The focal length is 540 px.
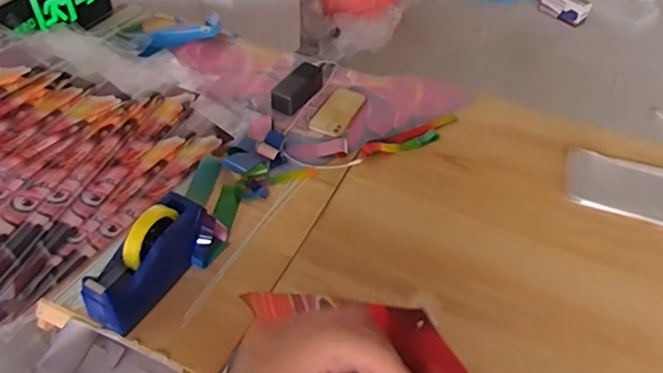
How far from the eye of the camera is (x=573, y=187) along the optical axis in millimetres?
991

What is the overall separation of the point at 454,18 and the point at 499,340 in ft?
6.292

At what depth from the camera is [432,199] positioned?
98.4 centimetres

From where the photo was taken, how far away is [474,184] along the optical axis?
39.56 inches

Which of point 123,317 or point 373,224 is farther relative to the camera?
point 373,224

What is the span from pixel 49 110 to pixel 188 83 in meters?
0.293

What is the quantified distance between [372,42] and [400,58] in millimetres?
134

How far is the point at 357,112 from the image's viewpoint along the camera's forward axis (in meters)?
1.122

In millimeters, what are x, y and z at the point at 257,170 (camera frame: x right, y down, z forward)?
(-136, -30, 990)

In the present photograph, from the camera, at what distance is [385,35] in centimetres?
222.5

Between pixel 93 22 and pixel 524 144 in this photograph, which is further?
pixel 93 22

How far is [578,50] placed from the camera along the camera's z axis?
2.300 meters

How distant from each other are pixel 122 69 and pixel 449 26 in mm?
1689

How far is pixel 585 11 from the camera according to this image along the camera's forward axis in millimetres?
2333

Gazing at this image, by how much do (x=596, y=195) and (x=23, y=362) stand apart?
128.3 cm

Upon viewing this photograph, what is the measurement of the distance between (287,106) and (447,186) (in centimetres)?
36.2

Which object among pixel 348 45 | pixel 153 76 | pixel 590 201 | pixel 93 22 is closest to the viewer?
pixel 590 201

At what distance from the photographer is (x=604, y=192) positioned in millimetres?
982

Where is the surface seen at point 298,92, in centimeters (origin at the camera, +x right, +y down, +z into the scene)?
(-6.8, -19.4, 110.7)

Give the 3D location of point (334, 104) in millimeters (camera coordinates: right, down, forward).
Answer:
(7, -174, 1137)

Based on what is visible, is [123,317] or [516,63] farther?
[516,63]

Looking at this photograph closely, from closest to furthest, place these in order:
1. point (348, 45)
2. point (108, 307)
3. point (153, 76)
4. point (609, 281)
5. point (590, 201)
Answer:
point (108, 307)
point (609, 281)
point (590, 201)
point (153, 76)
point (348, 45)

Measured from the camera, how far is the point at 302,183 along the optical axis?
3.245 ft
